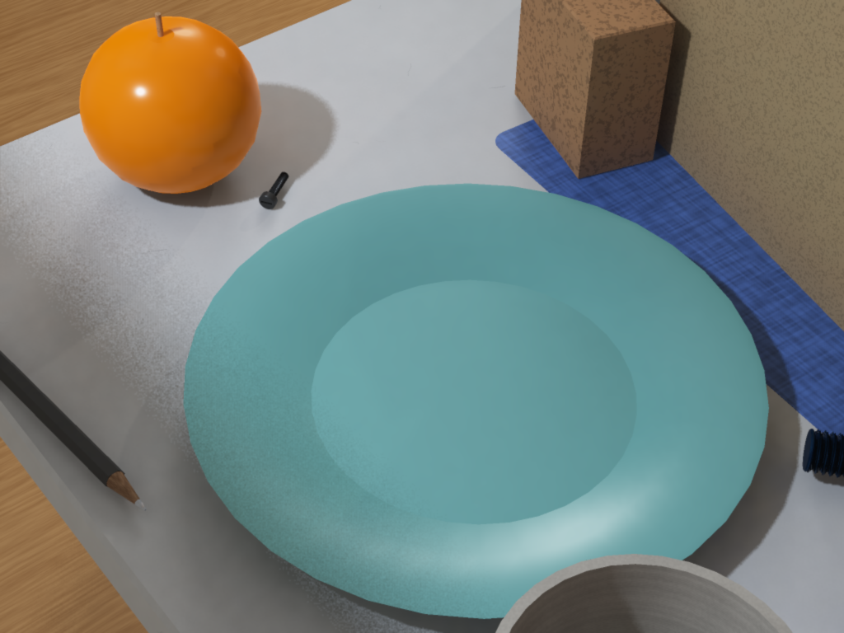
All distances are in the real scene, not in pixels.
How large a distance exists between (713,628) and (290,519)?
16.0cm

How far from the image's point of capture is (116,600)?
46.63 inches

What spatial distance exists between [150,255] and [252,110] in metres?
0.07

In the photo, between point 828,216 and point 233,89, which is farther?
point 233,89

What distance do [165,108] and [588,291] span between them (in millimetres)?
184

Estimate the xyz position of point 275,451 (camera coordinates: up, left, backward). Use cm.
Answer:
(-4.7, 5.1, -47.4)

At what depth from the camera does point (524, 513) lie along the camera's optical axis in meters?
0.46

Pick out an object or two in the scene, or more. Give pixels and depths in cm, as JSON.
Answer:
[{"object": "bolt", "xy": [271, 194], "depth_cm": 57.8}, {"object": "plate", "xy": [472, 396], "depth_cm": 50.2}]

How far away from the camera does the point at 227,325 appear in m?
0.51

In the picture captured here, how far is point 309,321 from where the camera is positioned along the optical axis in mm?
523

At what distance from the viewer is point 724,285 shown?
551 mm

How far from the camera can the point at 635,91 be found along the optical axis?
57.5 cm

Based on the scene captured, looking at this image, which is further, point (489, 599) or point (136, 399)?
point (136, 399)

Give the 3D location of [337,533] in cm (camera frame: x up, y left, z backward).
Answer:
(-7.2, 2.8, -44.7)

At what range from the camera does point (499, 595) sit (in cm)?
42.7

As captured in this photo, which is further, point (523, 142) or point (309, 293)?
point (523, 142)

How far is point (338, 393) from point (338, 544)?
0.246 feet

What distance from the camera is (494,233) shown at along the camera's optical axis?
0.56 meters
